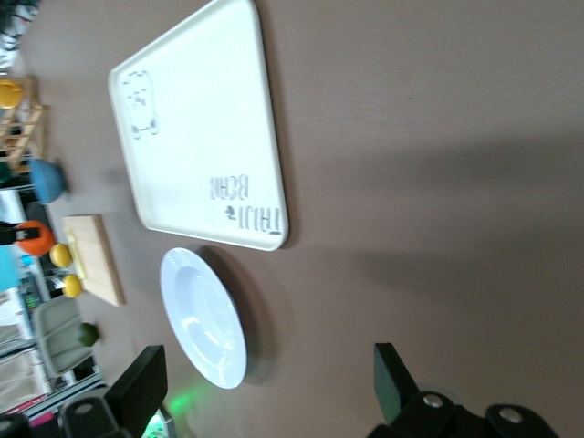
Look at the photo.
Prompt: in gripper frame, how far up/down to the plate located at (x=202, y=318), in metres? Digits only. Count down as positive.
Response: 0.144

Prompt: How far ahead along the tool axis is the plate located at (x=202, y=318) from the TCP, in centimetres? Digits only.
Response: 39.3

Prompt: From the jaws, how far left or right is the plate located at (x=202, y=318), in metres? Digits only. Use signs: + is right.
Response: -0.134

